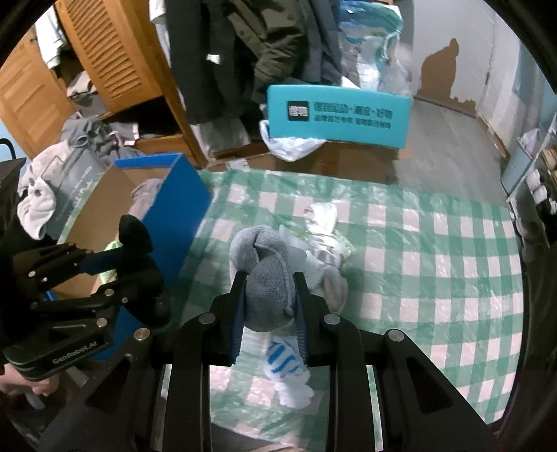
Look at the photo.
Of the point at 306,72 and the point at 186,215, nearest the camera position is the point at 186,215.
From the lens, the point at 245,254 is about 0.130m away.
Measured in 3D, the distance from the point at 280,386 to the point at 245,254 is 0.166m.
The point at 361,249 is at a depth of 0.291m.
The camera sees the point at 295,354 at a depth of 0.200m.
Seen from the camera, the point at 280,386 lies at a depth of 0.182m.
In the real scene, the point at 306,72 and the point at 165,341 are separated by 0.557m, point to point.
